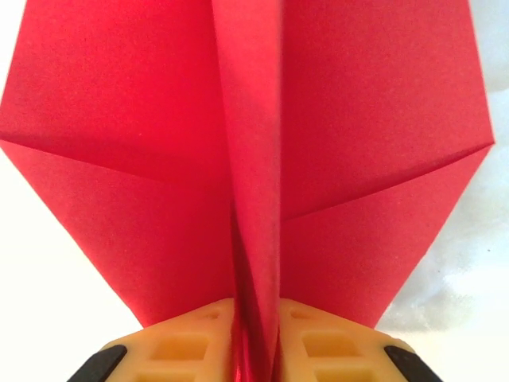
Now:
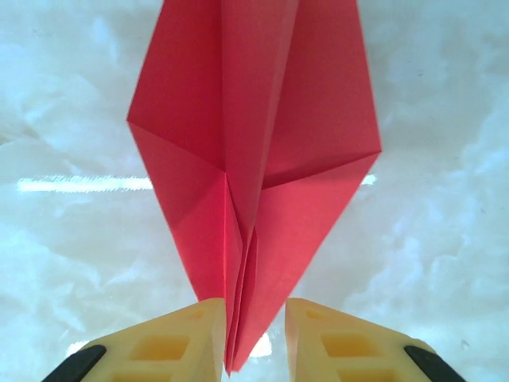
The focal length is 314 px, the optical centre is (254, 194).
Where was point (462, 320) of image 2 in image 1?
out of view
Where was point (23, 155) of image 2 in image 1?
out of view
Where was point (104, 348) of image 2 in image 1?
on the gripper
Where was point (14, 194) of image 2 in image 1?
out of view
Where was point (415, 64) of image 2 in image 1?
out of view
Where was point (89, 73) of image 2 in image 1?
out of view
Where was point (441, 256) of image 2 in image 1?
out of view
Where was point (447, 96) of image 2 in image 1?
out of view
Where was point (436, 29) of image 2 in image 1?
out of view
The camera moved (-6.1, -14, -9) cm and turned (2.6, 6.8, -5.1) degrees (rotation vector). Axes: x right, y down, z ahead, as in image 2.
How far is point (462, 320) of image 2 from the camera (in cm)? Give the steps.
In image 1: out of view, so can't triangulate
Depth ≈ 16.5 cm
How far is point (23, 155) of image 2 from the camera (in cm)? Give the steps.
In image 1: out of view, so can't triangulate
Depth ≈ 13.5 cm
